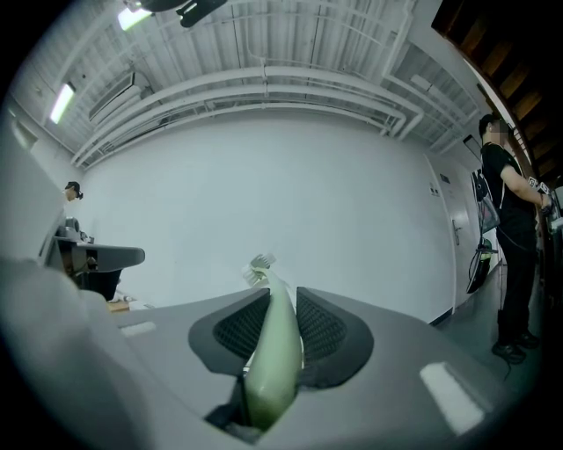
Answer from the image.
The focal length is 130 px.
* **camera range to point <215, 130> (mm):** 1129
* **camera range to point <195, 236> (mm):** 825
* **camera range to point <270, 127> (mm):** 1148
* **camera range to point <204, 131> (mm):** 1129
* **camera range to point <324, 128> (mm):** 1174
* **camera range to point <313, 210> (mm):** 907
